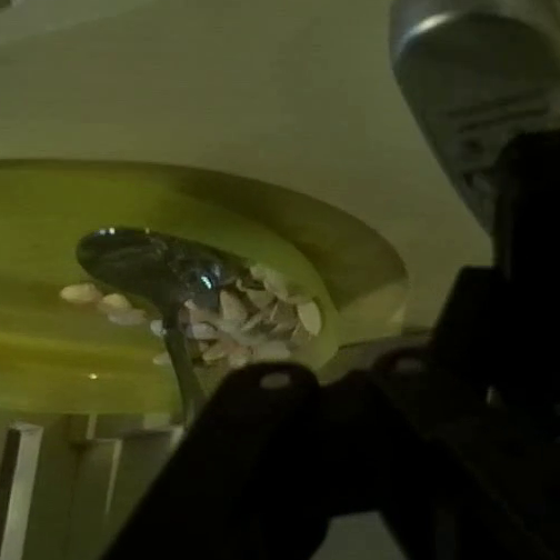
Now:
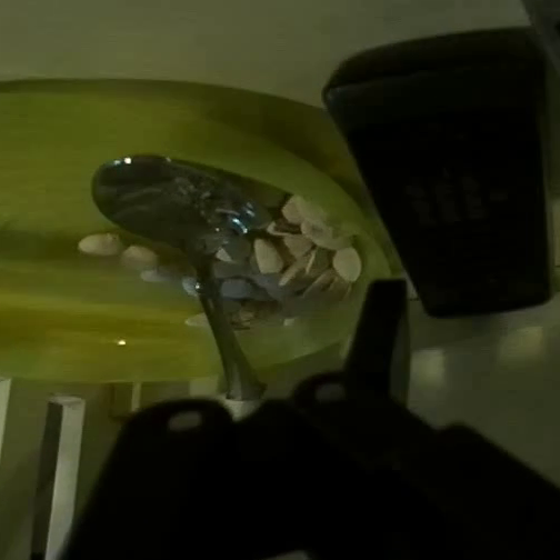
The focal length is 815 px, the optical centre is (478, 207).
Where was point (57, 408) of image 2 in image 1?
[15, 434]
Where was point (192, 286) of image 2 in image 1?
[160, 328]
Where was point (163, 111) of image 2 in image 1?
[145, 188]
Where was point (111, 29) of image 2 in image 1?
[105, 122]
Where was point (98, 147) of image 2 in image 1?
[85, 217]
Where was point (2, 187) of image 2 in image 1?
out of view
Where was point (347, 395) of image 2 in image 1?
on the gripper
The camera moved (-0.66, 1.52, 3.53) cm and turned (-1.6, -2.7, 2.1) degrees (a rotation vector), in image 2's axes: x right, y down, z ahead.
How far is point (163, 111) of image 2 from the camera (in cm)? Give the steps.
Same point in image 1: (145, 188)
Lens distortion: small
With the camera's turn undone = (145, 188) rotated by (1.6, 2.7, -2.1) degrees = (188, 177)
Parallax in y = 177 - 111 = 66 px
Pixels from centre = 177 - 207 = -30 px
Depth = (focal length * move down - pixels from centre * move ahead) / parallax = (815 * 1.52 - (-30) * 3.53) / 66 = (1238.8 - (-105.9)) / 66 = 1344.7 / 66 = 20.4 cm
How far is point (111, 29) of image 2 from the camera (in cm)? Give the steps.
Same point in image 1: (105, 122)
Lens distortion: small
With the camera's turn undone = (105, 122) rotated by (1.6, 2.7, -2.1) degrees = (146, 114)
Parallax in y = 114 - 29 = 85 px
Pixels from centre = 114 - 207 = -93 px
Depth = (focal length * move down - pixels from centre * move ahead) / parallax = (815 * 1.52 - (-93) * 3.53) / 85 = (1238.8 - (-328.29)) / 85 = 1567.09 / 85 = 18.4 cm
